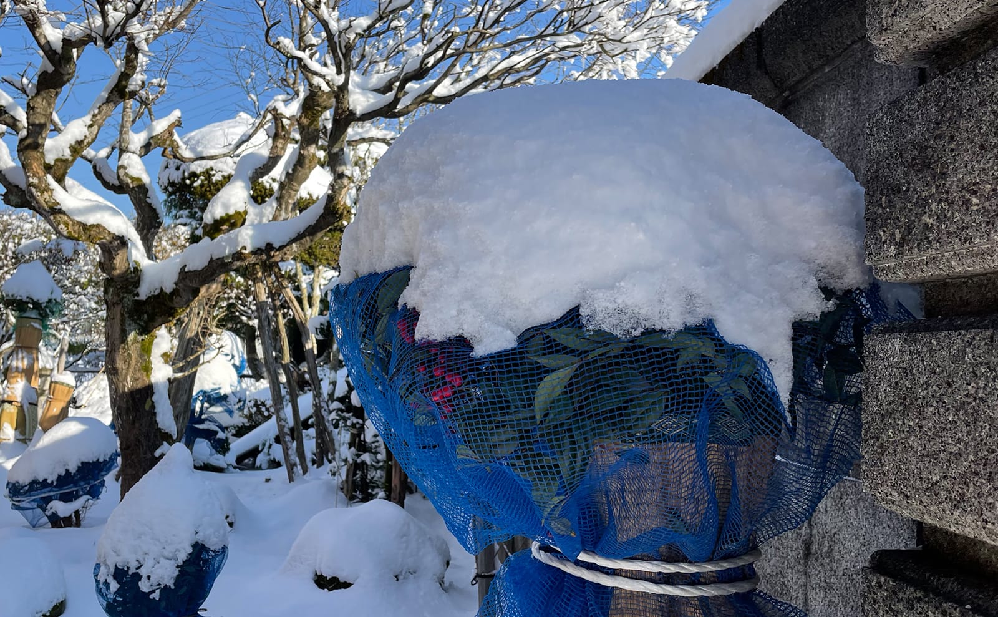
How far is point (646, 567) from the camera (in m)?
1.059
